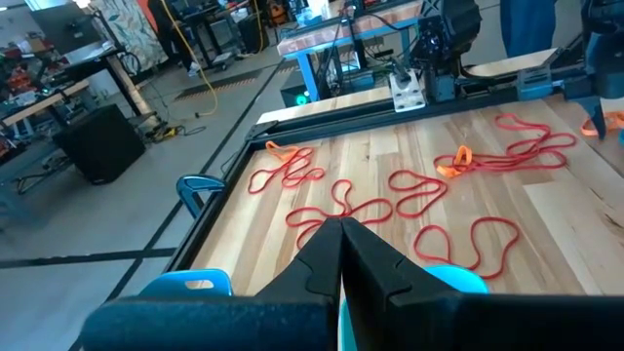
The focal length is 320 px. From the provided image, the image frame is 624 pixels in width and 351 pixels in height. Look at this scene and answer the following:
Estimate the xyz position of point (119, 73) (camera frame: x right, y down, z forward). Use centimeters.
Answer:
(-239.0, -128.5, 384.4)

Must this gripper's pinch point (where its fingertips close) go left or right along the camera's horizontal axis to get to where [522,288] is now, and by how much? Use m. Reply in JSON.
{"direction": "right", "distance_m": 0.166}

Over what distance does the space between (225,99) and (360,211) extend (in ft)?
13.095

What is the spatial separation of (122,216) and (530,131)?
2.661m

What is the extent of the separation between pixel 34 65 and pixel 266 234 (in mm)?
4455

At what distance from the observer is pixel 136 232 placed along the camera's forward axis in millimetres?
2156

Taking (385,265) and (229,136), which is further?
(229,136)

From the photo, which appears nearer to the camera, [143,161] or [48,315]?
[48,315]

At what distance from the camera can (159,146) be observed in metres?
3.379

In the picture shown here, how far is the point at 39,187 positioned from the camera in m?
3.248

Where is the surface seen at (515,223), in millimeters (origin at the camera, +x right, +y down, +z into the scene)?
(203, 46, 316)

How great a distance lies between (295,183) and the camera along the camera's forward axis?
19.37 inches

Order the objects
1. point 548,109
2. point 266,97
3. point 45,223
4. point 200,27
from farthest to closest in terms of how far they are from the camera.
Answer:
point 200,27 > point 266,97 > point 45,223 > point 548,109

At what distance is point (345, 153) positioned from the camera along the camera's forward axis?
1.707 feet

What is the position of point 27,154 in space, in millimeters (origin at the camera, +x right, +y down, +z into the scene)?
(-2667, -221, 2912)

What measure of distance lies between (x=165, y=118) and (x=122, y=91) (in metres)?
0.586

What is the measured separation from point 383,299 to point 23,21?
5485mm

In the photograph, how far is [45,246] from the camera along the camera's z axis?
7.796 ft

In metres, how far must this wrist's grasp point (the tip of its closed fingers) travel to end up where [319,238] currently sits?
0.025

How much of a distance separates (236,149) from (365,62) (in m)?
1.323

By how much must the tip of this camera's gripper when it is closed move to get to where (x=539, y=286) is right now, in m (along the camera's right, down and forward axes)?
(0.178, 0.071, 0.151)

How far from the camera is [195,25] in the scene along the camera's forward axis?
17.231 ft

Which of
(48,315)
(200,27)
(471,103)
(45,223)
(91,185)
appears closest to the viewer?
(471,103)

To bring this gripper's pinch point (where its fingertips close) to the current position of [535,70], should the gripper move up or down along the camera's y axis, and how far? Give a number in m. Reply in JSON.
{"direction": "up", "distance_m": 0.147}

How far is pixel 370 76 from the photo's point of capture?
2369 millimetres

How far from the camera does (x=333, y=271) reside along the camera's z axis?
6.7 cm
